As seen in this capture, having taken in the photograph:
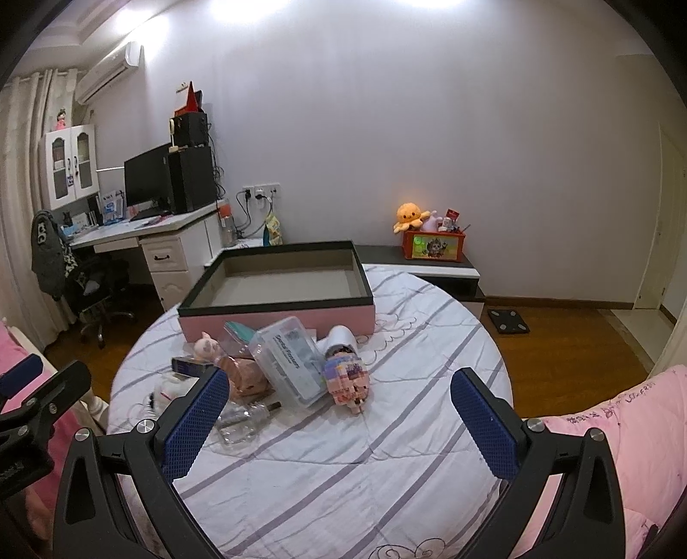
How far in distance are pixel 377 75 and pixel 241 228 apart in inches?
49.40

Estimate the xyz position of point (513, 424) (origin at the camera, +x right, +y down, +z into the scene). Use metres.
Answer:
(0.055, 0.041, 0.063)

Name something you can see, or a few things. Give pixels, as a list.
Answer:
- clear plastic case (292, 362)

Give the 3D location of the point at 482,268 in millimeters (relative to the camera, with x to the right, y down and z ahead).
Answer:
(948, -177, 1553)

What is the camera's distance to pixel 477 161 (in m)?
1.243

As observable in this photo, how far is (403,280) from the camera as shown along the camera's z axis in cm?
49.5

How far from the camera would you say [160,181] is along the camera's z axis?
1.314 metres

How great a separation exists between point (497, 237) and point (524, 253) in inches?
10.31

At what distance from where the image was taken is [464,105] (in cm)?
108.5

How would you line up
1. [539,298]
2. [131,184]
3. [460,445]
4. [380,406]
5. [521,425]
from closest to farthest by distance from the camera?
[521,425] → [460,445] → [380,406] → [131,184] → [539,298]

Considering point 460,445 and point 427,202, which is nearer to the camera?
point 460,445

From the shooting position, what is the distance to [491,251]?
4.886 ft

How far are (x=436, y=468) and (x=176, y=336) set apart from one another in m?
0.393

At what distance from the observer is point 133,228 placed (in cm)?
115.9

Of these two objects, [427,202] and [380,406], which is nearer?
[380,406]

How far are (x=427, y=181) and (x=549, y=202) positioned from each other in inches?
35.05

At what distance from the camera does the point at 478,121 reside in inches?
43.99

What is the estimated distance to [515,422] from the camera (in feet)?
0.208
